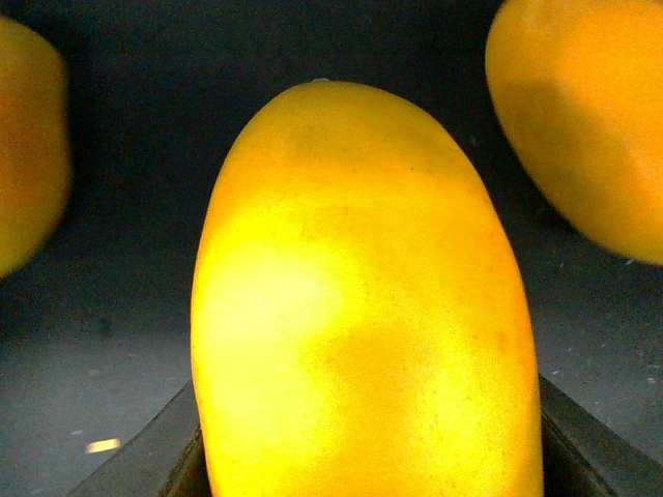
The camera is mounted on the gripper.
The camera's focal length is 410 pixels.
[request] From where this photo was taken, how far away is the point at column 171, row 307?
[A] 17.9 centimeters
[B] 11.4 centimeters
[C] 28.1 centimeters
[reply] [A] 17.9 centimeters
[request] Which of the mango at pixel column 363, row 291 and the point at column 66, row 244 is at the front, depth-wise?
[A] the mango at pixel column 363, row 291
[B] the point at column 66, row 244
[reply] [A] the mango at pixel column 363, row 291
[request] Is it more than 33 centimeters from the camera to the point at column 16, row 239?
[A] No
[B] Yes
[reply] [A] No
[request] Please report how much more distance separates the camera from the point at column 106, row 146 than from the point at column 503, row 417.
[A] 13.4 centimeters
[B] 23.7 centimeters
[reply] [A] 13.4 centimeters
[request] The mango at pixel column 363, row 291 from the point at column 503, row 417, distance?
[A] 5.3 centimeters
[B] 2.8 centimeters
[reply] [B] 2.8 centimeters
